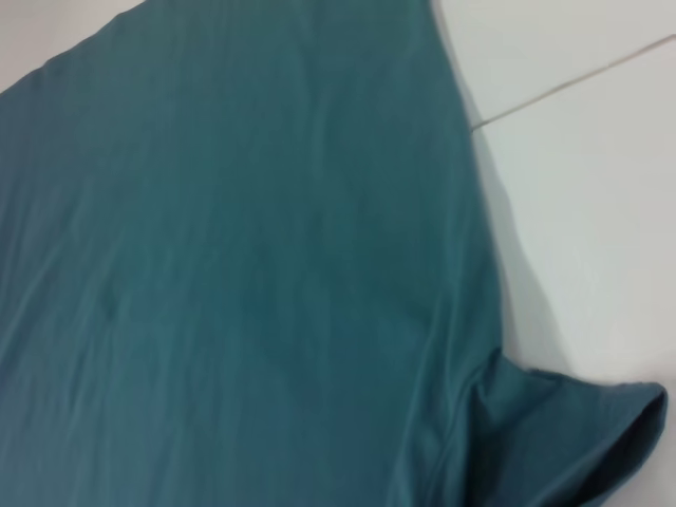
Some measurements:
1. What depth would a depth sensor at the camera report for point (648, 443)?
Depth: 21.6cm.
2. For the log: distance between point (356, 18) and point (648, 443)?
Approximately 29.8cm.
3. In the actual world, point (224, 216) is how far from point (496, 397)?
20.0cm or so.
4. Estimate the distance from the camera to point (266, 150).
38.6cm.
